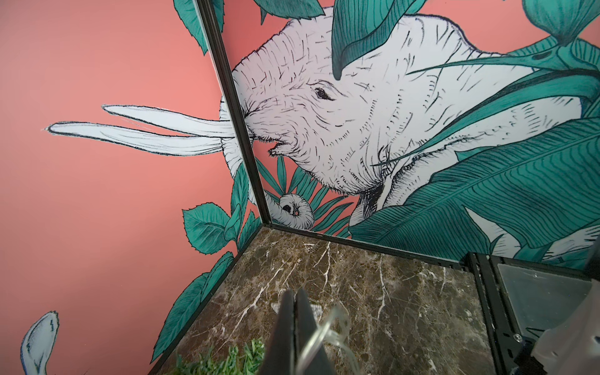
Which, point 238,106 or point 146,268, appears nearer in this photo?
point 146,268

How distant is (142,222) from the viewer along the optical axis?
51.8 centimetres

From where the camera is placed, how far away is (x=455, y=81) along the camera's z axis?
445 millimetres

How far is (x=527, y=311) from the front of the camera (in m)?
0.488

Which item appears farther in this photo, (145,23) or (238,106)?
(238,106)

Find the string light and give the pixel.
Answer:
(319,334)

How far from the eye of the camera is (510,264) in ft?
1.902

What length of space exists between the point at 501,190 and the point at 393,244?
0.331 metres

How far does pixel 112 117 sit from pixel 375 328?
0.757m

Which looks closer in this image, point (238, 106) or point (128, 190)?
point (128, 190)

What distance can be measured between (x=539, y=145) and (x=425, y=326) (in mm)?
448

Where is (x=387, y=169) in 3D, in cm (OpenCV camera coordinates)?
(27.0, -3.3, 61.0)

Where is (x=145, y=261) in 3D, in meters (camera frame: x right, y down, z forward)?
(-0.375, 0.186, 0.528)

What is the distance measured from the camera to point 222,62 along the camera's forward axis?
2.145ft

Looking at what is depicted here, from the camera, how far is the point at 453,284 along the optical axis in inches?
22.30

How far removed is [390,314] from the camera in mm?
535

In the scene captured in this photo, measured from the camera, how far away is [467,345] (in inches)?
18.06

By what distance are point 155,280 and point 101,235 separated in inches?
6.97
